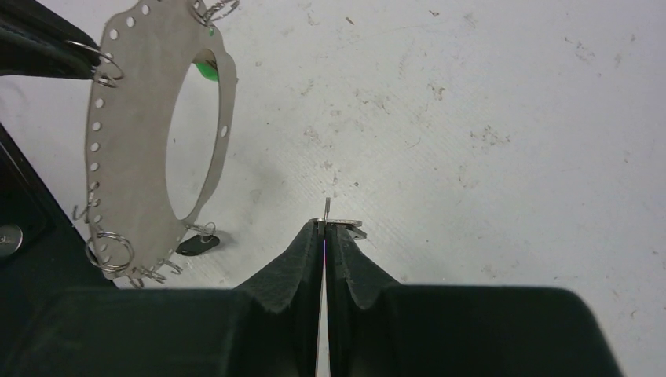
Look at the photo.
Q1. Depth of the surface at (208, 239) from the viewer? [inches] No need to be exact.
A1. ~12 inches

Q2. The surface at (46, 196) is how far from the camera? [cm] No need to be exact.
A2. ~33 centimetres

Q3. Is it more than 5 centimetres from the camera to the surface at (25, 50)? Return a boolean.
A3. true

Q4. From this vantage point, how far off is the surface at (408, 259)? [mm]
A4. ~301 millimetres

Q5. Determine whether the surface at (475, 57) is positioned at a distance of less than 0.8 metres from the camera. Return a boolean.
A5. true

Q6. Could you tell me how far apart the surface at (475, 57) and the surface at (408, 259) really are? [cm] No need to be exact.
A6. ~22 centimetres

